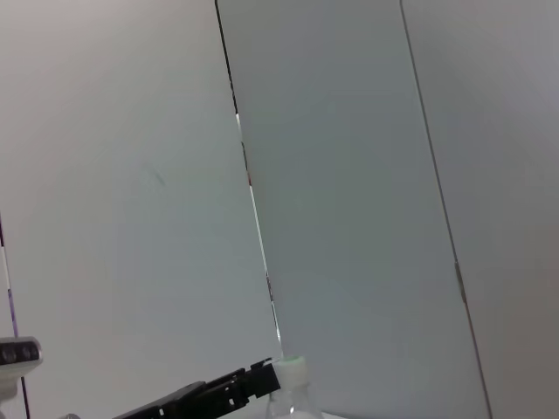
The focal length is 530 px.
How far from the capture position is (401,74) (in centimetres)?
64.9

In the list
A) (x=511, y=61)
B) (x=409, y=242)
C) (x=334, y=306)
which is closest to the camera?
(x=511, y=61)

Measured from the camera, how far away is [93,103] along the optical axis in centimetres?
81.4

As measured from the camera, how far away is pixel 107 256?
798mm

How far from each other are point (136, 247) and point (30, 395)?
24.7 centimetres

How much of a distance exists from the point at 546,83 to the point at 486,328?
0.265 metres

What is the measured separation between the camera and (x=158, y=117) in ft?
2.835

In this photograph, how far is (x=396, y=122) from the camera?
66.2cm

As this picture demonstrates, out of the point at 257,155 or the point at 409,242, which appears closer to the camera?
the point at 409,242

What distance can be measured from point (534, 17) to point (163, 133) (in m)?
0.564

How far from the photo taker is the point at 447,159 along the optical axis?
60.7 cm

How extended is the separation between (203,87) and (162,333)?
16.39 inches

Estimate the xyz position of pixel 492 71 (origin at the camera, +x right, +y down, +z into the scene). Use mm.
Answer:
(214, -145, 554)

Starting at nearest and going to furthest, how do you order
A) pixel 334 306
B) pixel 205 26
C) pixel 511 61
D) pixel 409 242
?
pixel 511 61 → pixel 409 242 → pixel 334 306 → pixel 205 26

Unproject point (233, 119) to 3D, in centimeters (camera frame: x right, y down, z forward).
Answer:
(-9.2, -16.3, 93.8)

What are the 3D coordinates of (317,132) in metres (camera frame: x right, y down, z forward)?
(0.048, -0.117, 0.785)

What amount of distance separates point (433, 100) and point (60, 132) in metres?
0.530

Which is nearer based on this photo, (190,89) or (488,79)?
(488,79)

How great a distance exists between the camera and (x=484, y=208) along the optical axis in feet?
1.884

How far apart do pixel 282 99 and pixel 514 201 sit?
41.8cm

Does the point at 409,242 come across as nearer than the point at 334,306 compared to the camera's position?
Yes

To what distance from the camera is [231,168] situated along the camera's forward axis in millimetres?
919

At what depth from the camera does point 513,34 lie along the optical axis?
0.533m
